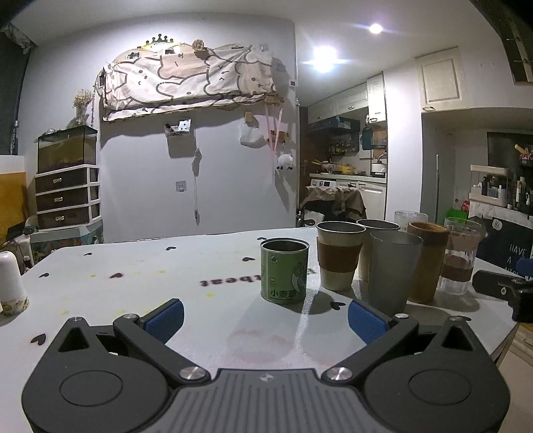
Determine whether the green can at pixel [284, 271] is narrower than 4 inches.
yes
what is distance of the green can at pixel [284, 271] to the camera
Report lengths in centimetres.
Approximately 33.8 centimetres.
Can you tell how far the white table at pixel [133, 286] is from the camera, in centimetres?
Approximately 38.9 centimetres.
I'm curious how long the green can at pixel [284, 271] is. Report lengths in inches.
About 4.2 inches.
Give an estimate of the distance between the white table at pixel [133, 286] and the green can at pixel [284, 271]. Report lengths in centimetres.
That's roughly 26.6 centimetres.
